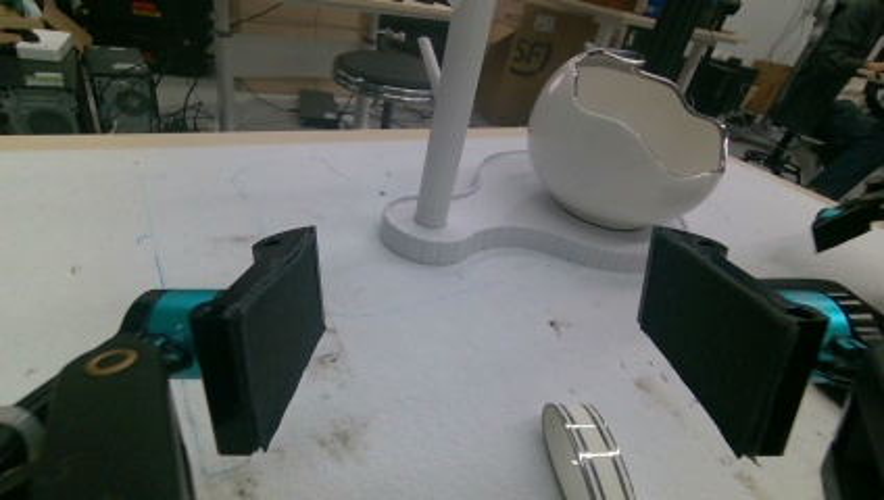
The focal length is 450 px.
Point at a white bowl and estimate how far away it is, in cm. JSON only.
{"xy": [624, 142], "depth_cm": 26.3}
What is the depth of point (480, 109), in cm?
276.3
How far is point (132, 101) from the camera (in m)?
1.340
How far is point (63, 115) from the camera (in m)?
1.123
